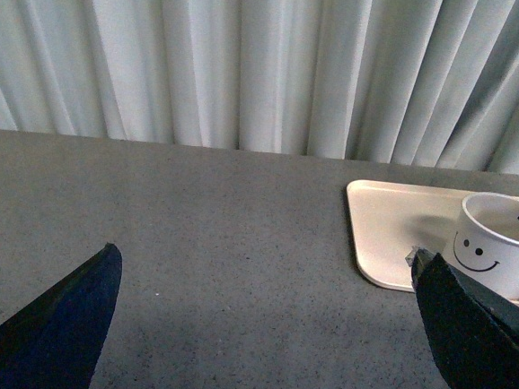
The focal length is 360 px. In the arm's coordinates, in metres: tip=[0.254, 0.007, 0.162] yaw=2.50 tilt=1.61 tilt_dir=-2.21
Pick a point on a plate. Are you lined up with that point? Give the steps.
Plate: pixel (393, 232)
Going straight down, the gripper lands: below the image
Offset right in the image ≈ 0.220 m
Offset up in the image ≈ 0.324 m
Image right, in the arm's axes = (cos(yaw), sin(yaw)) = (cos(2.50), sin(2.50)) = (-0.801, 0.598)
Image up, in the arm's axes = (-sin(yaw), cos(yaw)) = (-0.598, -0.801)
Move = offset right * image right + offset up * image up = 0.220 * (-0.801, 0.598) + 0.324 * (-0.598, -0.801) = (-0.370, -0.128) m
Goal = tip + move = (0.254, 0.007) + (-0.370, -0.128) = (-0.116, -0.121) m
Length of the move = sqrt((-0.370)^2 + (-0.128)^2) = 0.392 m
Lined up (within 0.02 m)? 0.392 >= 0.02, so no
